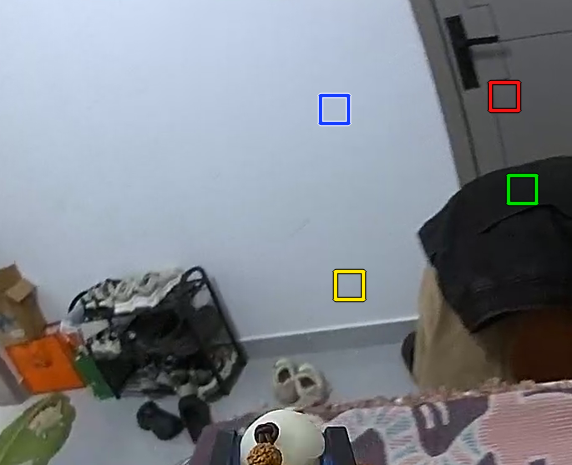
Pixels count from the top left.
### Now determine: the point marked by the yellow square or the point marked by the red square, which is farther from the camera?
the point marked by the yellow square

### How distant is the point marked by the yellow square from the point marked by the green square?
approx. 4.2ft

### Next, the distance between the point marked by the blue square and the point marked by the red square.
approx. 1.8ft

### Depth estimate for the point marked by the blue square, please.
approx. 5.5ft

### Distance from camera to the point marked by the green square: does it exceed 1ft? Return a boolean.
true

